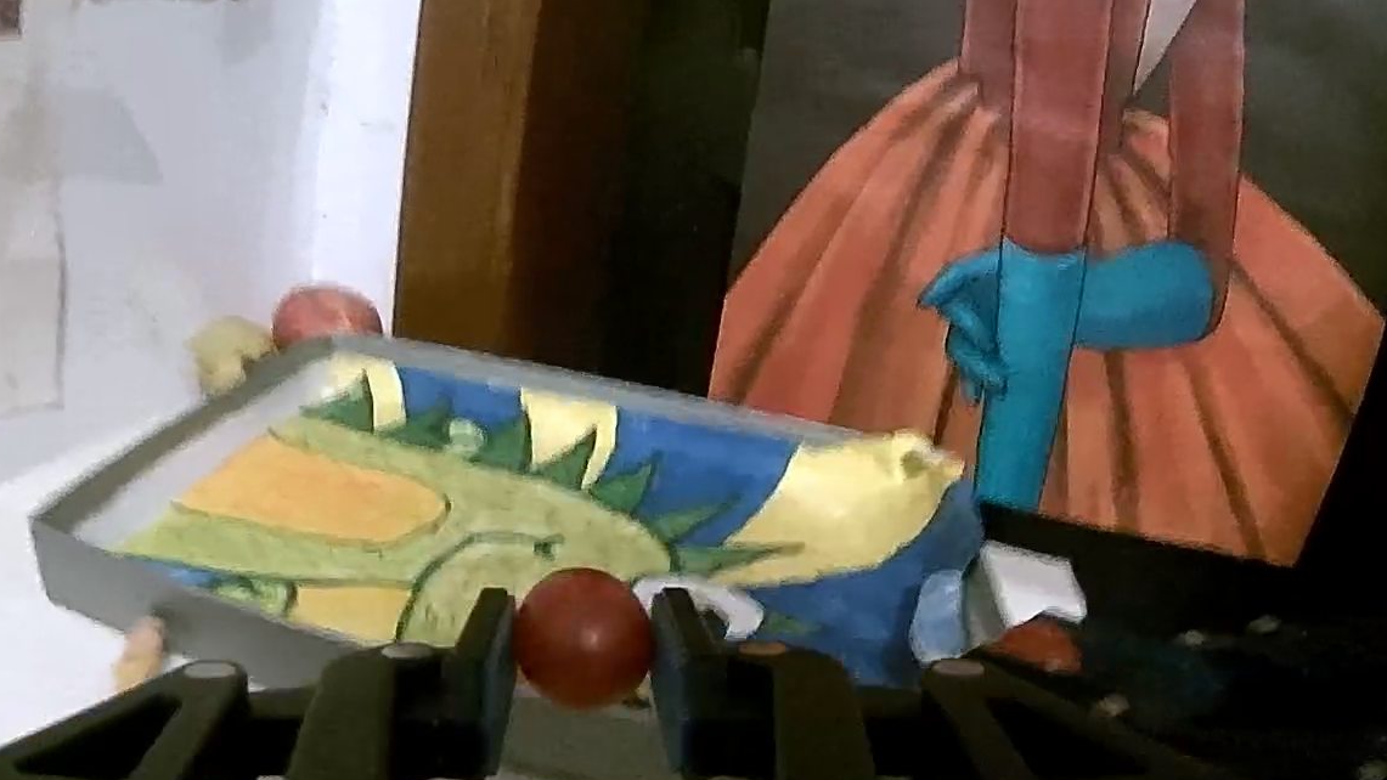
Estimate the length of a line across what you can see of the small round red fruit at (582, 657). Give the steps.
Physical size ≈ 2.4 cm
Opposite edges: (582, 569), (582, 710)
Size in pixels = 710 - 569 = 141 px
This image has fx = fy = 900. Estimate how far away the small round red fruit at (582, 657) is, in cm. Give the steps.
Distance = focal length * physical size / size in pixels = 900 * 2.4 / 141 = 15.3 cm
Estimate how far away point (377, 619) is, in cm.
32.4
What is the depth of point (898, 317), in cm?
69.6
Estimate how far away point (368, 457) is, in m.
0.445
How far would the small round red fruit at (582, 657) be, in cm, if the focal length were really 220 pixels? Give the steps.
Distance = focal length * physical size / size in pixels = 220 * 2.4 / 141 = 3.7 cm
